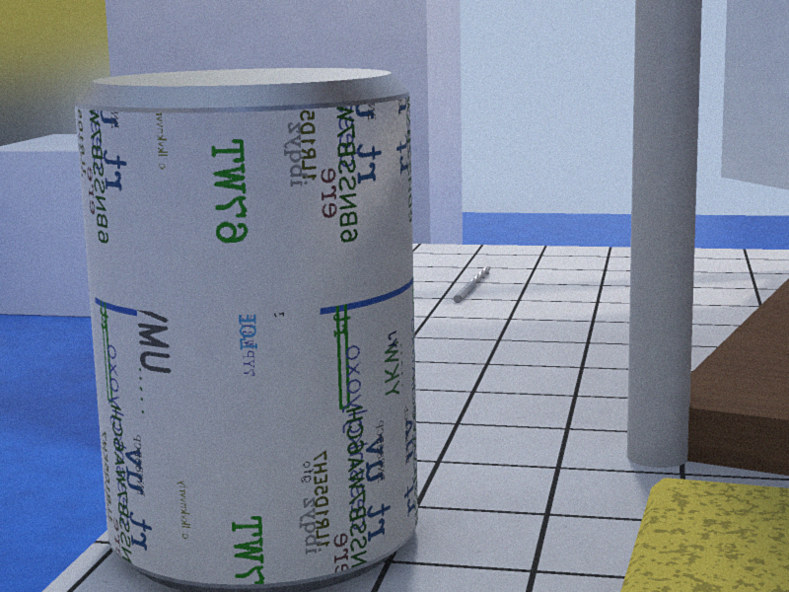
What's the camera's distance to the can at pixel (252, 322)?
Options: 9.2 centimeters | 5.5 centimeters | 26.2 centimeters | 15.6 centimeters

26.2 centimeters

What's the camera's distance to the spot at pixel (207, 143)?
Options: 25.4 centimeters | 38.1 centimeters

25.4 centimeters

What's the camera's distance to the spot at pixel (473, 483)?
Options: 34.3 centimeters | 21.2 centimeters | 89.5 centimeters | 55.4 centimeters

34.3 centimeters

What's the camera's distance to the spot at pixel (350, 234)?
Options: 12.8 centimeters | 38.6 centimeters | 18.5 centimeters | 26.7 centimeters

26.7 centimeters

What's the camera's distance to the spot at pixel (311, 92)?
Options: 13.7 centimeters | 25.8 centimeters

25.8 centimeters

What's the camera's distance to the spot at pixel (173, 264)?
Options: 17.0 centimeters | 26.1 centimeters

26.1 centimeters

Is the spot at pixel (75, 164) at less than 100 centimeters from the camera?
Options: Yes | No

No

